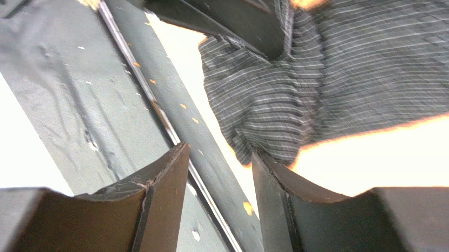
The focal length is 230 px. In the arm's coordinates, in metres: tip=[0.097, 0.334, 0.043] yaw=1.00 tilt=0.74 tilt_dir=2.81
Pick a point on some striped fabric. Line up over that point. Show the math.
Striped fabric: at (354, 81)
Going straight down, the gripper lands at: (229, 140)
Gap right in the image ~ 0.085 m
Gap up in the image ~ 0.045 m
Image right, in the arm's axes = (cos(yaw), sin(yaw)) = (cos(1.00), sin(1.00)) = (0.540, 0.841)
Image up, in the arm's axes = (-sin(yaw), cos(yaw)) = (-0.841, 0.540)
Move = gap right * image right + gap up * image up = 0.085 * (0.540, 0.841) + 0.045 * (-0.841, 0.540) = (0.008, 0.096) m
New position = tip + move = (0.097, 0.334) + (0.008, 0.096) = (0.105, 0.430) m
Length of the move = sqrt(0.008**2 + 0.096**2) = 0.096 m
Lined up to begin with (within 0.02 m)? 0.096 >= 0.02, so no
